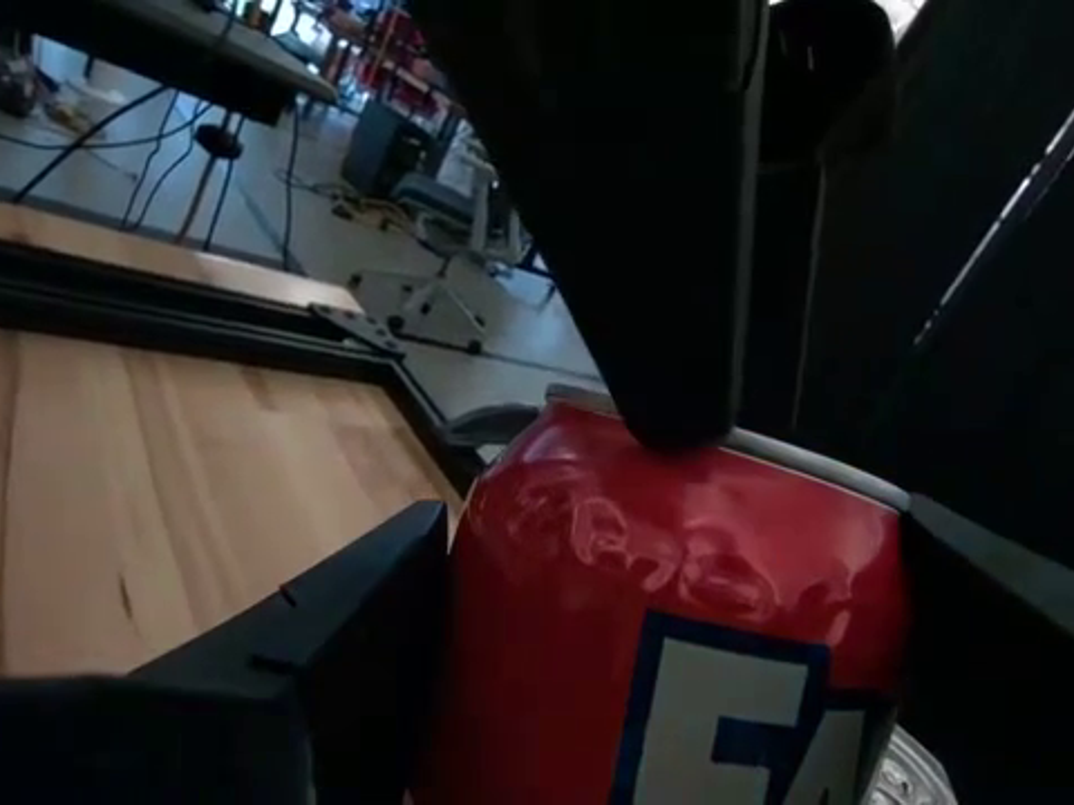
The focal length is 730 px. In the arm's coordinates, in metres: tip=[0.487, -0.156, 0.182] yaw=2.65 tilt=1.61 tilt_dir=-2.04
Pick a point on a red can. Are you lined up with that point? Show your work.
Red can: pixel (672, 671)
Spot straight below the gripper: below the picture
Error right in the picture ≈ -0.002 m
Error up in the picture ≈ -0.034 m, after correcting for the viewing angle (in raw pixels, the point is above the landing spot)
Picture right, in the arm's axes = (cos(yaw), sin(yaw)) = (cos(2.65), sin(2.65)) = (-0.882, 0.472)
Picture up, in the arm's axes = (-sin(yaw), cos(yaw)) = (-0.472, -0.882)
Move = error right · picture right + error up · picture up = -0.002 · (-0.882, 0.472) + (-0.034) · (-0.472, -0.882) = (0.018, 0.029) m
Goal = tip + move = (0.487, -0.156) + (0.018, 0.029) = (0.505, -0.127) m
Length of the move = √(0.018² + 0.029²) = 0.034 m
Lined up (within 0.02 m)? 0.034 ≥ 0.02, so no
